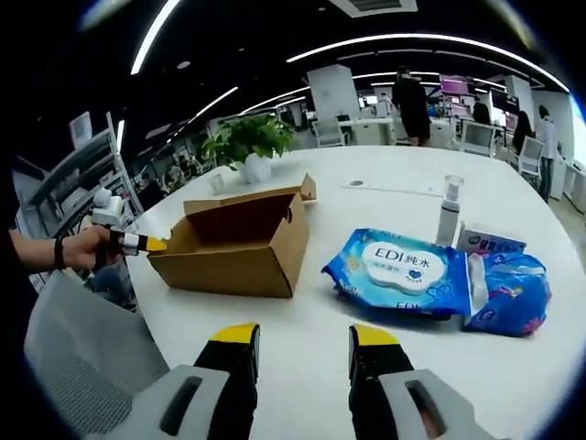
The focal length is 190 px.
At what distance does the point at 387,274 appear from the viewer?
0.206 meters

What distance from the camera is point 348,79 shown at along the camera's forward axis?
3.972m

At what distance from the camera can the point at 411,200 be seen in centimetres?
39.3

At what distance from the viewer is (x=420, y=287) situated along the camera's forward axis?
17.8cm

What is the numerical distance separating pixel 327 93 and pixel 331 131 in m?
2.658

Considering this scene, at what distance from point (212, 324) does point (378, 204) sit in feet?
1.311

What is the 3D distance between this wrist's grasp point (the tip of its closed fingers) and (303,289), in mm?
141

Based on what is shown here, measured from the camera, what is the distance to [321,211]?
17.42 inches

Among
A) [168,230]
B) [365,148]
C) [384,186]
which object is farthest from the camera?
[365,148]

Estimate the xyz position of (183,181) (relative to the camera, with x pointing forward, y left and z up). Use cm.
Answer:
(506.0, 367.8, 166.0)

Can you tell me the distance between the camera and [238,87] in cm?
404.2

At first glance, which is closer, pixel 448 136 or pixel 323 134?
pixel 448 136

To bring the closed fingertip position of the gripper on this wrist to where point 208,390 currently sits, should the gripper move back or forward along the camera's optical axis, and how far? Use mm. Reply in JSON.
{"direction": "back", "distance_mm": 84}

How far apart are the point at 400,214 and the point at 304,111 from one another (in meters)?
5.945

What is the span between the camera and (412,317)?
0.605ft

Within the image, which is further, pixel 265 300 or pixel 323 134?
pixel 323 134

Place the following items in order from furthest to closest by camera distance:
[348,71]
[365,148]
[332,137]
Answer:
[348,71], [332,137], [365,148]

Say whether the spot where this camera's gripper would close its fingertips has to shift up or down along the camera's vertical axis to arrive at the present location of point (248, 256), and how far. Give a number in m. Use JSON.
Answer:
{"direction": "up", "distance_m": 0.031}

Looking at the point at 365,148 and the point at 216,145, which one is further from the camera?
the point at 365,148

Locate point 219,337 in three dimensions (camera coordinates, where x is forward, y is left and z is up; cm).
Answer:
(8.2, 4.2, -5.2)

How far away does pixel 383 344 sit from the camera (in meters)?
0.079

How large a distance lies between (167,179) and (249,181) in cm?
569.3

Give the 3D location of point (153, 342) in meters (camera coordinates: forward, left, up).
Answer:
(0.227, 0.261, -0.188)

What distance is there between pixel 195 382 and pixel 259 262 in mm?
182

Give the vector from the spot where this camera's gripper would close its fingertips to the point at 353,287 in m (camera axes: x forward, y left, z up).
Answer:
(0.082, -0.048, -0.004)

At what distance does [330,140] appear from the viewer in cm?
307.0

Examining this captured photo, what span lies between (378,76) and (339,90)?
1.487 metres
